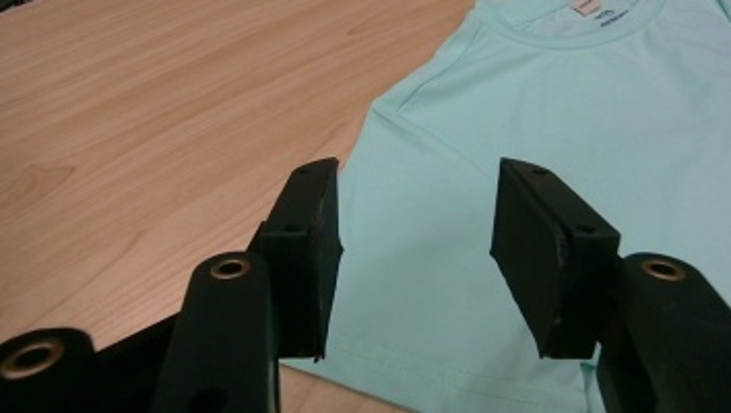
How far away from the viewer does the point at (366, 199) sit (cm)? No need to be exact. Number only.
21
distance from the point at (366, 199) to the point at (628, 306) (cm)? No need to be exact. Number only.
15
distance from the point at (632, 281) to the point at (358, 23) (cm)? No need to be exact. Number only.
25
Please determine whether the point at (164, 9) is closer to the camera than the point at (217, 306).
No
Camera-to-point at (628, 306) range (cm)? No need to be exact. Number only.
7
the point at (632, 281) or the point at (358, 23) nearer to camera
point at (632, 281)
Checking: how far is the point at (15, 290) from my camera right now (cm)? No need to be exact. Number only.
21
